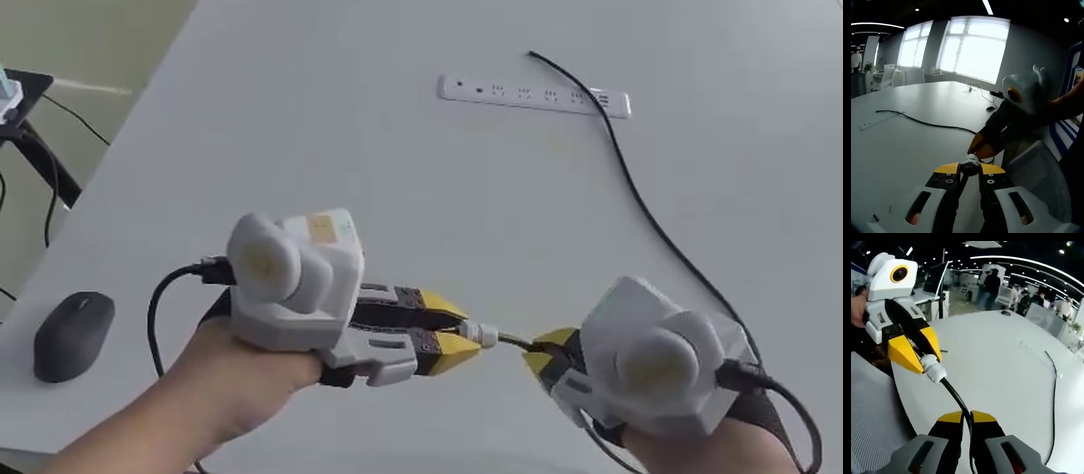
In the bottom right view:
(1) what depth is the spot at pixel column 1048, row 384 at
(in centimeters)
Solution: The spot at pixel column 1048, row 384 sits about 31.7 cm away.
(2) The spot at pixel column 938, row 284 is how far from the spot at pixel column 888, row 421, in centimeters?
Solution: I'd say 66.0 cm.
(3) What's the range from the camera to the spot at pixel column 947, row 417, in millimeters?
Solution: Approximately 83 mm.
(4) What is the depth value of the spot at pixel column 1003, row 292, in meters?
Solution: Close to 2.372 m.
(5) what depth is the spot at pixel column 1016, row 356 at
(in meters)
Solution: It's 0.422 m away.
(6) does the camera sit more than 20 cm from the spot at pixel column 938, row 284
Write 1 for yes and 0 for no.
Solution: 1
